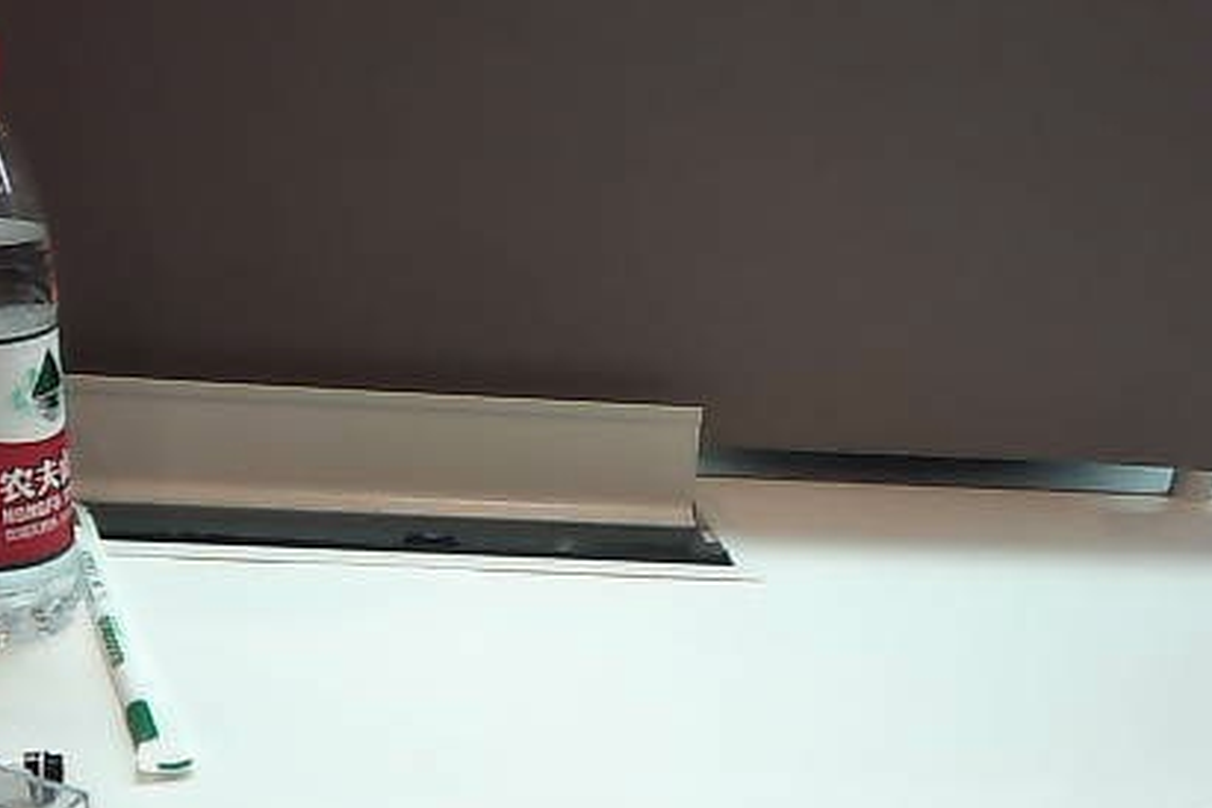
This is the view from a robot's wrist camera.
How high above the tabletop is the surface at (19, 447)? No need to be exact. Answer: 0.08m
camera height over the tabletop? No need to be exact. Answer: 0.24m
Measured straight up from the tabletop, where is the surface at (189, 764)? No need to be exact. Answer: 0.00m
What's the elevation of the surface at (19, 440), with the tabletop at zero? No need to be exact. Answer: 0.09m
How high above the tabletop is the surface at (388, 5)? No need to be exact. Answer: 0.24m
